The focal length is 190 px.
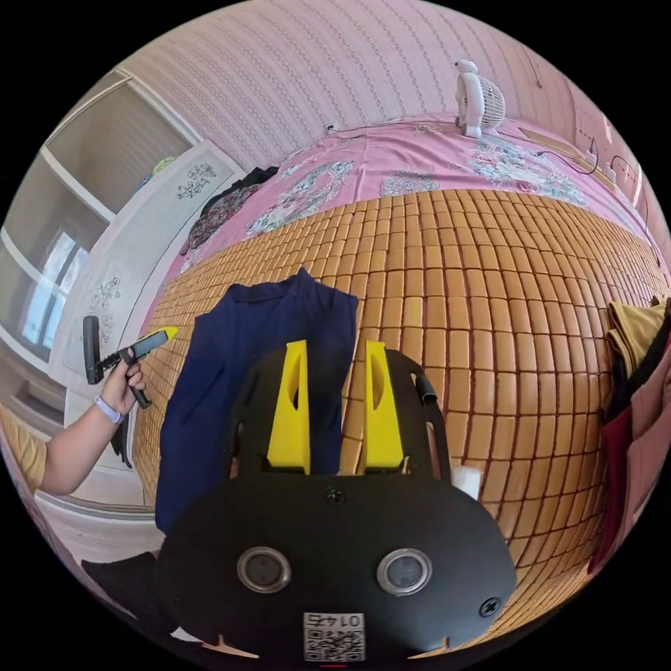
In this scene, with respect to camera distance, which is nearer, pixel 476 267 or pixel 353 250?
pixel 476 267

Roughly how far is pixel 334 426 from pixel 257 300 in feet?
0.761

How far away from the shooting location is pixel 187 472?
22.7 cm

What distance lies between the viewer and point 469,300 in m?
0.169

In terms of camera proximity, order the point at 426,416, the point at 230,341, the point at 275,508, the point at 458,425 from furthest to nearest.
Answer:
the point at 230,341 → the point at 458,425 → the point at 426,416 → the point at 275,508

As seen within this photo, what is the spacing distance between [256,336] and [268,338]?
30mm

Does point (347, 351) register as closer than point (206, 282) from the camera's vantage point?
Yes

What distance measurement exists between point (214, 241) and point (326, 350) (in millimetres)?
749

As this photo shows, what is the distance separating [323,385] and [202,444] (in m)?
0.229

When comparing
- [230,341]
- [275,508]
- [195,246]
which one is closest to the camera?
[275,508]

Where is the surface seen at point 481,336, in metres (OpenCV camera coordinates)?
(0.132, -0.006, 0.151)

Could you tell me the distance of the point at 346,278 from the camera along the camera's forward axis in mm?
244

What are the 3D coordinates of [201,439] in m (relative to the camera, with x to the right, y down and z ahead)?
(-0.212, 0.149, 0.239)

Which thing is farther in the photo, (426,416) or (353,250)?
(353,250)

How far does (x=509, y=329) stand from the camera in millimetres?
141

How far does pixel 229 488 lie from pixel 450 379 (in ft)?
0.555

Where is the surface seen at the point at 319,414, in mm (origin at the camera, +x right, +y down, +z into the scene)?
(-18, 69, 184)

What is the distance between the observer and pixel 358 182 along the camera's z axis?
0.346 metres

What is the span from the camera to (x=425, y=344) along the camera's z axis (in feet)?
0.567

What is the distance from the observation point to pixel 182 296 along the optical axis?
0.541m

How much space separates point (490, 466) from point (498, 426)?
0.034 meters

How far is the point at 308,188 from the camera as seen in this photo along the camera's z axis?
451 mm

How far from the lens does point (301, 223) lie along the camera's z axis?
0.363m
